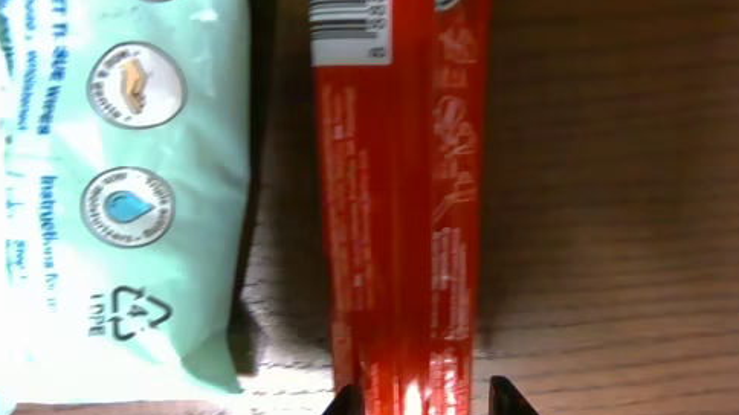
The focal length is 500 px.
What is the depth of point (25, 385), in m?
0.083
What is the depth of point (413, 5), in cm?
7.4
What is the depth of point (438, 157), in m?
0.081
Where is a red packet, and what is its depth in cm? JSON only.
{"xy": [397, 19], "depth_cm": 7.4}
